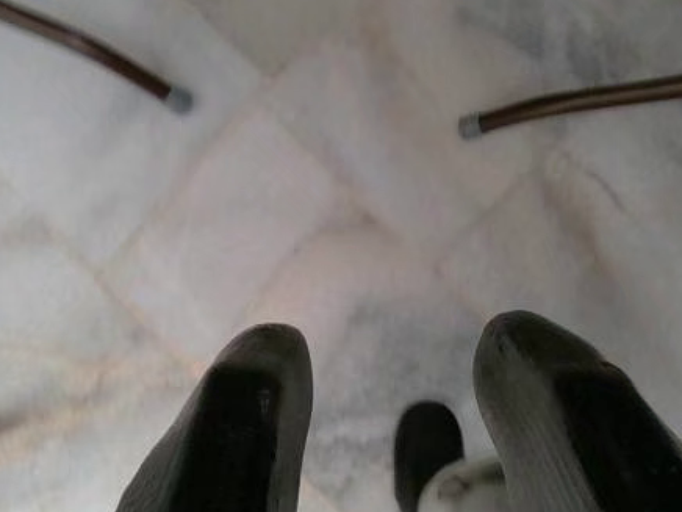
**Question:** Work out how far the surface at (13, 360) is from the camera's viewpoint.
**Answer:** 676mm

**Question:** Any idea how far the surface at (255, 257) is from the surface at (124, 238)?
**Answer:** 148mm

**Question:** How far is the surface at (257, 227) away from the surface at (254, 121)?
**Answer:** 127mm

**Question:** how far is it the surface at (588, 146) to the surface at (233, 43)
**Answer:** 435mm

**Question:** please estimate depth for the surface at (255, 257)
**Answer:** 701mm

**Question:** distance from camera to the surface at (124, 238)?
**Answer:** 705mm

